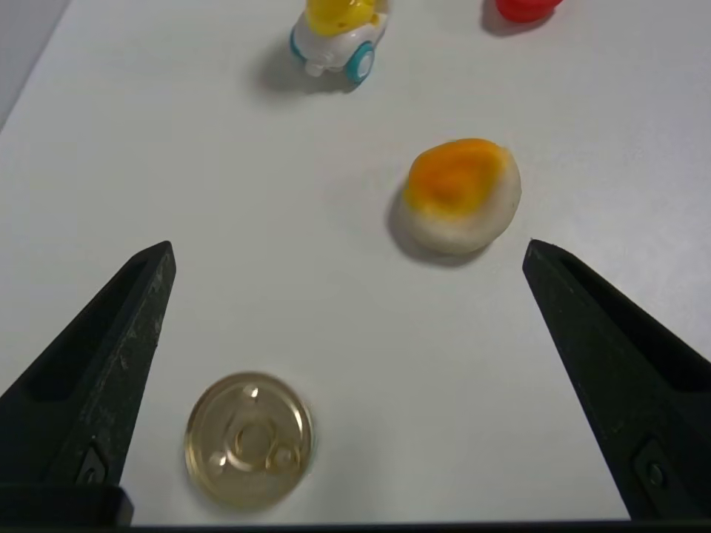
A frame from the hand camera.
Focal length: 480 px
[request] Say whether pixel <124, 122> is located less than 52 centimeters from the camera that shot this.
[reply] Yes
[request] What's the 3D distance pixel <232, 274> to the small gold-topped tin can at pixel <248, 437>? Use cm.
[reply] That's roughly 10.5 centimeters.
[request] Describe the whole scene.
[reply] A white surface is seen from above between two dark gripper fingers. On it are a round can with a gold-coloured pull-tab top, a rounded white object with an orange-yellow patch, and a white and yellow toy with teal wheels. Part of a red object shows at the top edge.
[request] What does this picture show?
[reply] It shows a gripper's view of a white surface holding a gold-topped can, a white and orange rounded object, a wheeled toy and part of a red object.
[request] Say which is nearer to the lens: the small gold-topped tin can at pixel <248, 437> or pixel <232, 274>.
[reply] The small gold-topped tin can at pixel <248, 437> is closer.
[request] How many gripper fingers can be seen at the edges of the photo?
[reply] Two fingers
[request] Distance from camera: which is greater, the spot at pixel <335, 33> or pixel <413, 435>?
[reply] It's the spot at pixel <335, 33>.
